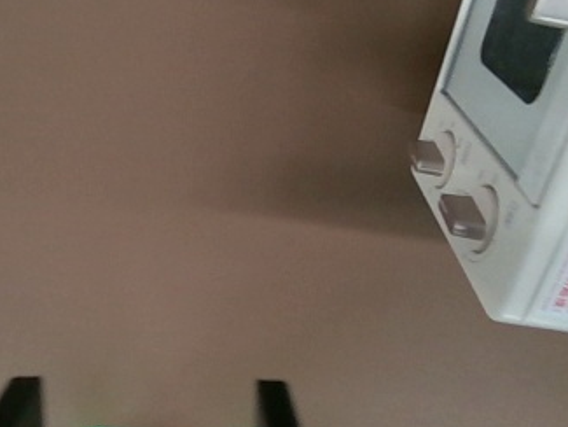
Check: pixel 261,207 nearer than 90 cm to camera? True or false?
True.
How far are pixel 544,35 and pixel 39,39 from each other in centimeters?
32 cm
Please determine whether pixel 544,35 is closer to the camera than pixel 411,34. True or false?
True.
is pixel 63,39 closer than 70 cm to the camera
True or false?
True.
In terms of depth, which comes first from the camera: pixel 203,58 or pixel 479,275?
pixel 479,275
